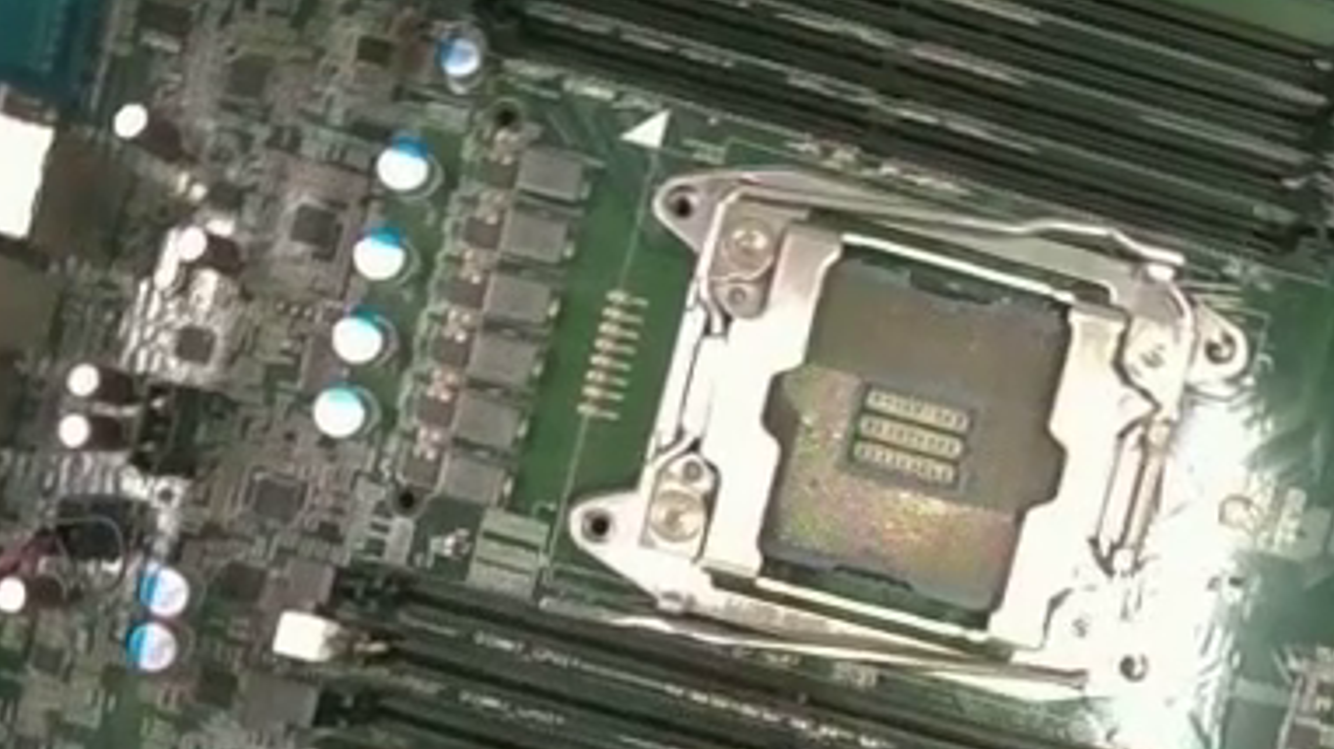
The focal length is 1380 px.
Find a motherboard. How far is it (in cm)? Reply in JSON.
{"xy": [786, 418], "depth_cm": 23.3}
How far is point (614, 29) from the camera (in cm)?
23.2
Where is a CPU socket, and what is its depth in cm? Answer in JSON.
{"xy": [926, 400], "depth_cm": 23.4}
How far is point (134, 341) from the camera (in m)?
0.23
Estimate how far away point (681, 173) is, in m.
0.23
